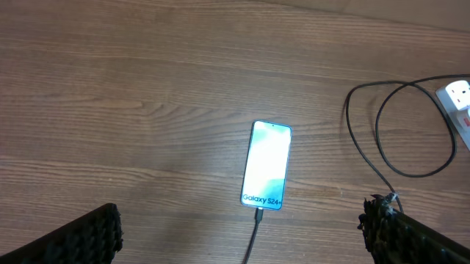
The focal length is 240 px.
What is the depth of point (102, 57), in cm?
45.5
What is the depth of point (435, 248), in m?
0.07
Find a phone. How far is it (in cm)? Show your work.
Position in the image: (263, 187)
Edges: (260, 207), (273, 123)
Apparent span = sqrt((273 - 260)^2 + (207 - 123)^2) = 85 px
Physical span ≈ 15.6 cm
Distance = focal length * physical span / apparent span = 240 * 15.6 / 85 = 44.0 cm
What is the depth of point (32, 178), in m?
0.40
